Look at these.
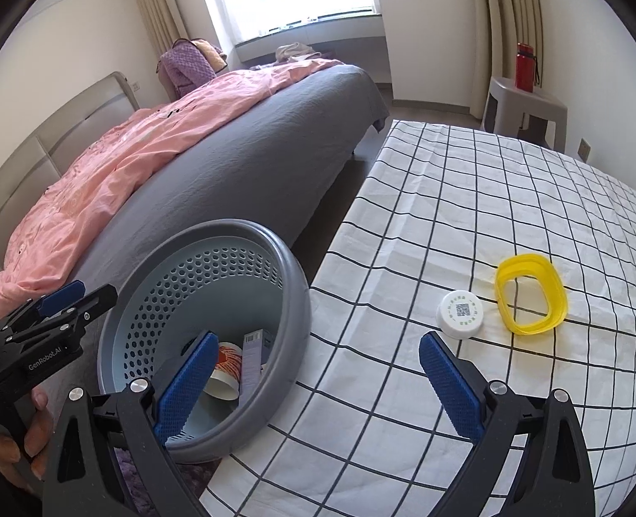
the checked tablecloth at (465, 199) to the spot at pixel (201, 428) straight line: 0.447 metres
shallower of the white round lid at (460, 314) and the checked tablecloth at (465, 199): the white round lid
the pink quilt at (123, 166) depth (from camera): 0.388 metres
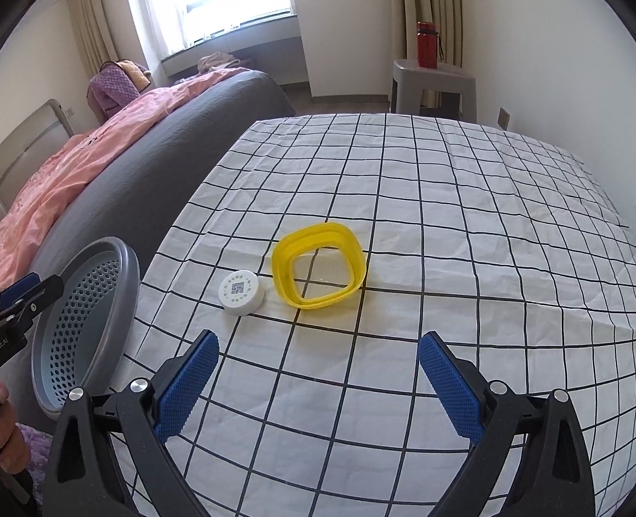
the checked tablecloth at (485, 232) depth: 0.214 metres
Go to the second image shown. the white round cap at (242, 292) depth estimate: 0.202 metres
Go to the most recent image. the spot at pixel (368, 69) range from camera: 1.416 metres
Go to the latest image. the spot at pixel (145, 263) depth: 0.459 metres
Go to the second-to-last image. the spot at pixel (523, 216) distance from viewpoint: 0.227 metres
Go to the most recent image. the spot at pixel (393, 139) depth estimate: 0.347 metres
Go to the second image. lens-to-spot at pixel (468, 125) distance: 0.370 metres
